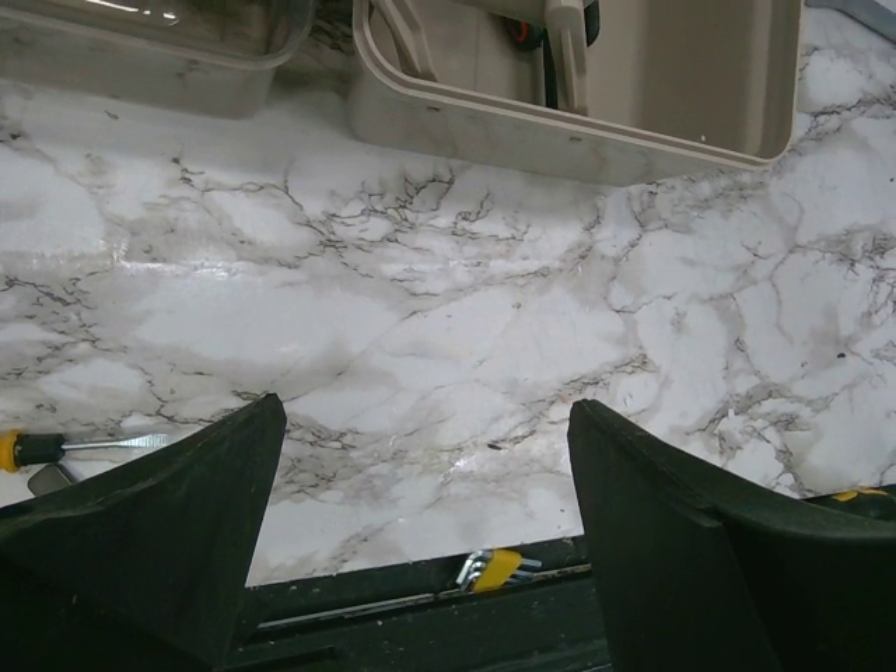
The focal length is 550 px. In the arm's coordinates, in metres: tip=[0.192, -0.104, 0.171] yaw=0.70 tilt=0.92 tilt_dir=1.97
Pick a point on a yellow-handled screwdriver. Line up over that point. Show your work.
Yellow-handled screwdriver: at (42, 448)
Going straight down, the gripper lands at: (334, 375)
Gap right in the image ≈ -0.132 m
Gap up in the image ≈ -0.028 m
Image right, in the arm's axes = (cos(yaw), sin(yaw)) = (cos(0.70), sin(0.70)) = (0.765, 0.644)
Image up, in the arm's axes = (-sin(yaw), cos(yaw)) = (-0.644, 0.765)
Move = gap right * image right + gap up * image up = -0.132 * (0.765, 0.644) + (-0.028) * (-0.644, 0.765) = (-0.083, -0.106) m
Target = tip + move = (0.192, -0.104) + (-0.083, -0.106) = (0.109, -0.210) m
Distance to move = sqrt((-0.083)^2 + (-0.106)^2) = 0.135 m
Lined up already (within 0.02 m)? 0.135 >= 0.02, so no
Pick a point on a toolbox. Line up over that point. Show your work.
Toolbox: at (560, 133)
Going straight down, the gripper lands at: (334, 375)
Gap right in the image ≈ 0.084 m
Gap up in the image ≈ 0.109 m
Image right, in the arm's axes = (cos(yaw), sin(yaw)) = (cos(0.70), sin(0.70)) = (0.765, 0.644)
Image up, in the arm's axes = (-sin(yaw), cos(yaw)) = (-0.644, 0.765)
Move = gap right * image right + gap up * image up = 0.084 * (0.765, 0.644) + 0.109 * (-0.644, 0.765) = (-0.006, 0.137) m
Target = tip + move = (0.192, -0.104) + (-0.006, 0.137) = (0.186, 0.033) m
Distance to move = sqrt((-0.006)^2 + 0.137^2) = 0.137 m
Lined up already (within 0.02 m)? 0.137 >= 0.02, so no
